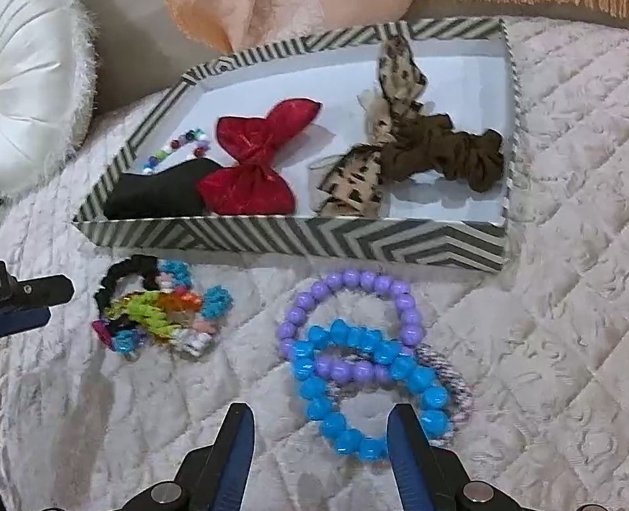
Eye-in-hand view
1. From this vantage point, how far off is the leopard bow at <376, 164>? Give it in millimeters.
218 millimeters
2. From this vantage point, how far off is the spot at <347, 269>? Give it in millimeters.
202 millimeters
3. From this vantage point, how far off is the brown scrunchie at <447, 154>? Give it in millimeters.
199 millimeters
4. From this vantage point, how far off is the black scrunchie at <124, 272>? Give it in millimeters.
272 millimeters
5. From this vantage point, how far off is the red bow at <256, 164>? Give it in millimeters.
268 millimeters
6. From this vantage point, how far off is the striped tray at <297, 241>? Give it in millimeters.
214 millimeters
